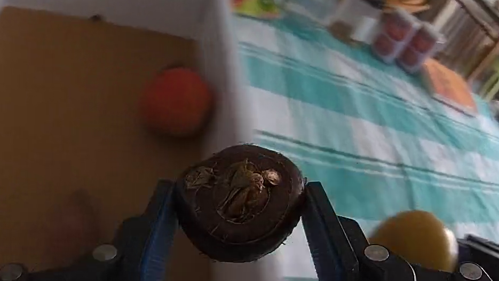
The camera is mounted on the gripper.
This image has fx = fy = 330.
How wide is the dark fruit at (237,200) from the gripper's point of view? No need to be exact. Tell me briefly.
Edge to edge, the dark fruit at (237,200) spans 2 in.
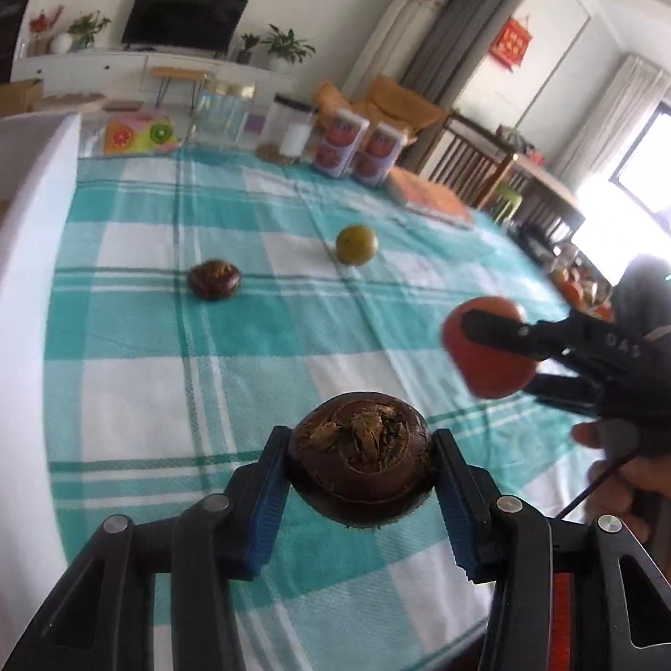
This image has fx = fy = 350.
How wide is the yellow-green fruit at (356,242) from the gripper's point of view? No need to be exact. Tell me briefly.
Edge to edge, the yellow-green fruit at (356,242) spans 2 in.
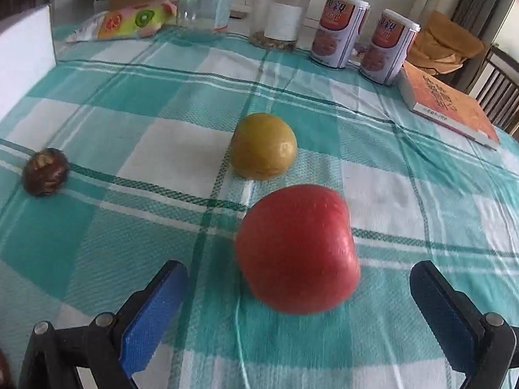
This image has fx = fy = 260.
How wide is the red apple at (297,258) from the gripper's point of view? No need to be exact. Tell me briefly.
Edge to edge, the red apple at (297,258) spans 2 in.
